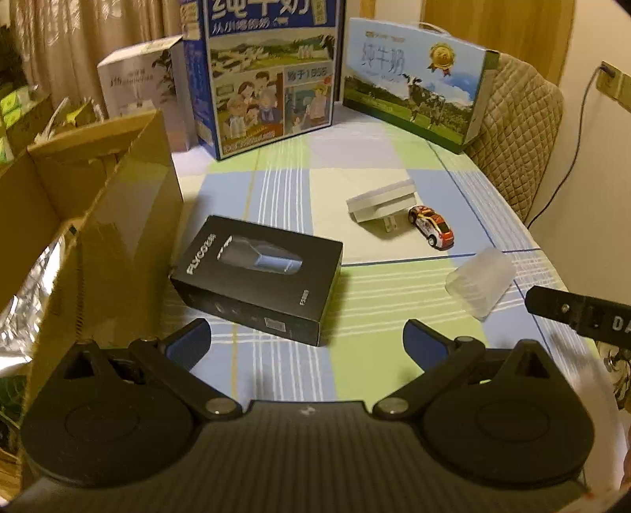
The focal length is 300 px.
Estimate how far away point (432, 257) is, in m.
0.298
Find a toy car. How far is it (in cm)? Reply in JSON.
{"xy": [424, 218], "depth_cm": 31.5}
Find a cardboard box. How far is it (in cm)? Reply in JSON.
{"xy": [266, 278], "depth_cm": 22.1}
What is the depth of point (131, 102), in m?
0.355
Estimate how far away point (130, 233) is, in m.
0.192
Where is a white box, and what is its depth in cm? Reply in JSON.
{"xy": [145, 75], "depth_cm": 32.7}
